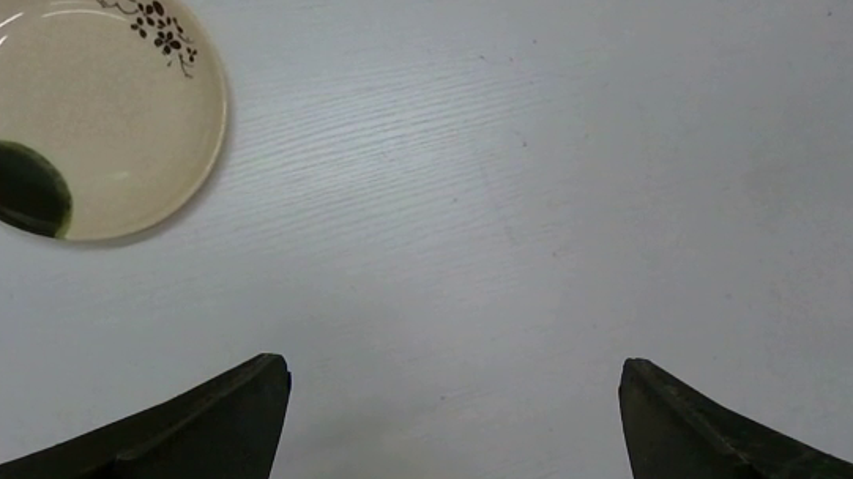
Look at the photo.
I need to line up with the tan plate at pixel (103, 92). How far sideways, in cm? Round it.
20 centimetres left

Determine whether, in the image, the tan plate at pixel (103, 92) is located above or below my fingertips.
above

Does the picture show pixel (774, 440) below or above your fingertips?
below

